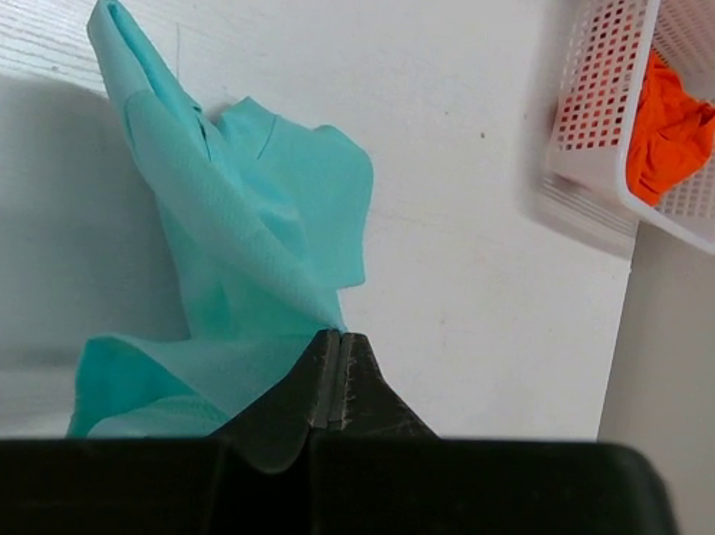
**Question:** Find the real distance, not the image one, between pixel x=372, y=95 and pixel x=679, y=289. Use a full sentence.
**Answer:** A string stretched from pixel x=372, y=95 to pixel x=679, y=289 would measure 23.1 inches.

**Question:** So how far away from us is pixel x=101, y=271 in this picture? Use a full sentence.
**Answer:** The range from the camera to pixel x=101, y=271 is 12.8 inches.

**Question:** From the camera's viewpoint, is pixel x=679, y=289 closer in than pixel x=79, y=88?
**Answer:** No.

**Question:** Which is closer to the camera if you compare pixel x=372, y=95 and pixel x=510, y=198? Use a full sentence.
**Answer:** Depth-wise, of pixel x=372, y=95 and pixel x=510, y=198, the nearer is pixel x=372, y=95.

